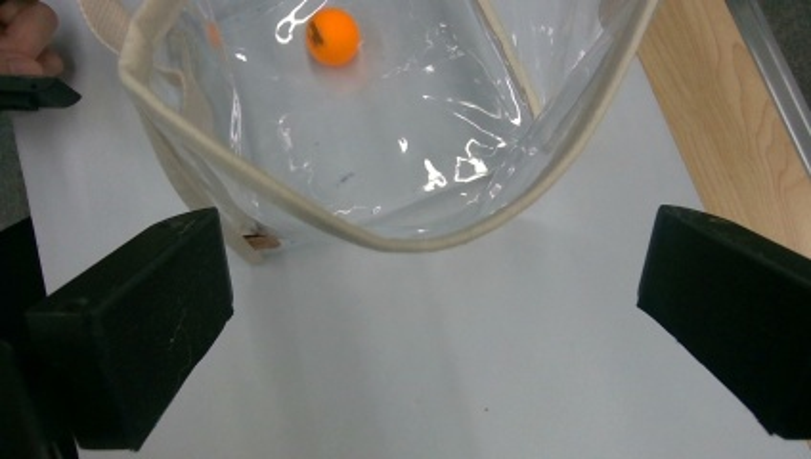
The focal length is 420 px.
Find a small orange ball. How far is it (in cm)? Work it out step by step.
Pixel: (333, 33)
Edge pixels: (306, 37), (360, 37)
Apparent span = 360 − 306 = 54 px
Actual span ≈ 4.1 cm
Depth = focal length × actual span ÷ apparent span = 420 × 4.1 ÷ 54 = 31.9 cm
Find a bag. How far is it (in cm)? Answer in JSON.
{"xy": [393, 150], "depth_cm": 32.4}
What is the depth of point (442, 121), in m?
0.326
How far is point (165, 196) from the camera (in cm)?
32.5
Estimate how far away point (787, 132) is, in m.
0.336
